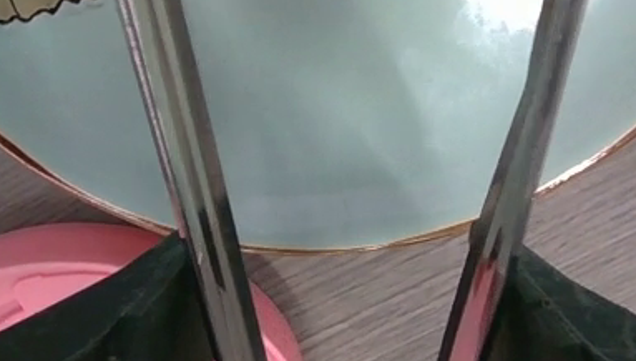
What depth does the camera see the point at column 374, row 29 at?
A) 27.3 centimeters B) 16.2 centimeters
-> B)
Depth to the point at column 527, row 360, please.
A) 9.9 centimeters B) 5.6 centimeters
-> A)
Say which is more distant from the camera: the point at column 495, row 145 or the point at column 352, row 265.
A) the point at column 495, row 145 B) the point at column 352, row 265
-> B)
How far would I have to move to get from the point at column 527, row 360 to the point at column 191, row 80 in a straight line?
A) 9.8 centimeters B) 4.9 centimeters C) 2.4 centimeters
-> A)
